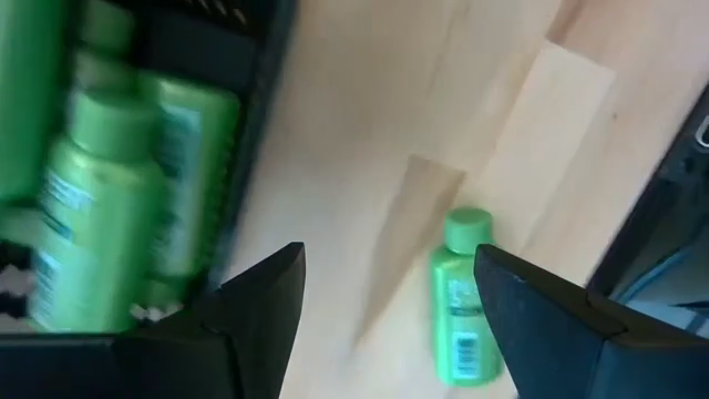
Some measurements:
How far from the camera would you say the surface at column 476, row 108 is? Approximately 17.8 centimetres
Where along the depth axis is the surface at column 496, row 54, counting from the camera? Approximately 17.0 centimetres
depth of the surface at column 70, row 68 Approximately 11.6 centimetres
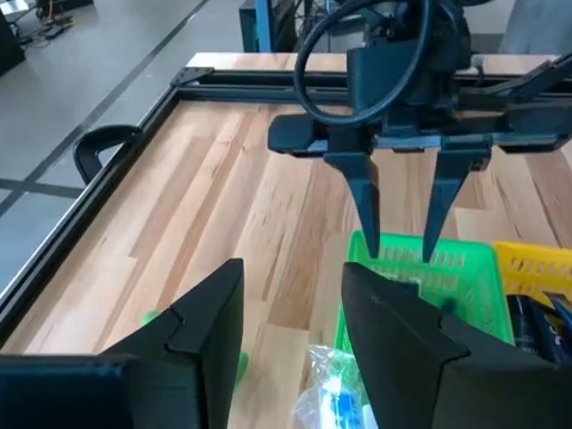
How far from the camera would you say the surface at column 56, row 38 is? Approximately 374.3 centimetres
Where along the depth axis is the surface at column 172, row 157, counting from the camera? Approximately 54.4 centimetres
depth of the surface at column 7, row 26 Approximately 324.8 centimetres
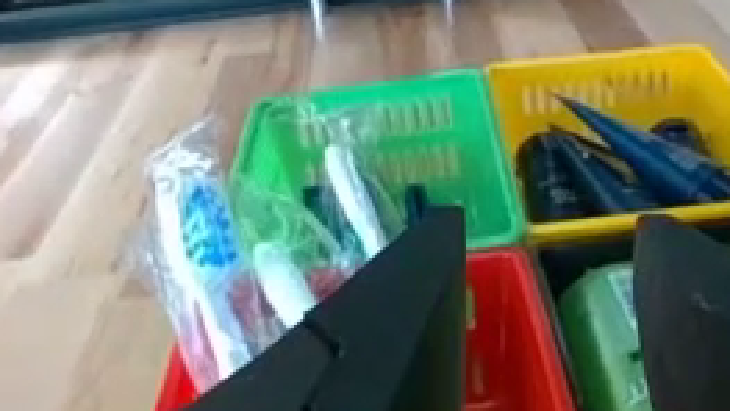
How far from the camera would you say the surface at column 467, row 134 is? Approximately 45.0 centimetres
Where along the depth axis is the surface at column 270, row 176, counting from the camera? Approximately 43.6 centimetres
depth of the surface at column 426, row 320 Approximately 7.7 centimetres
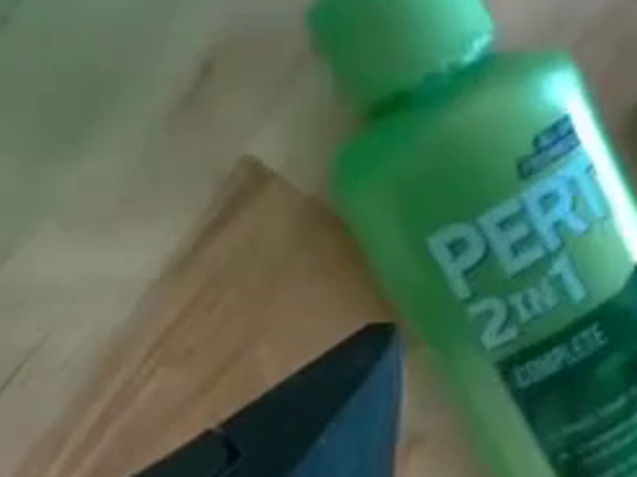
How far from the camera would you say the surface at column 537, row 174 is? Approximately 10.6 centimetres
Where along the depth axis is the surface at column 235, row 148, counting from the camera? Approximately 12.9 centimetres
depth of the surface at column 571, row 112 Approximately 10.7 centimetres
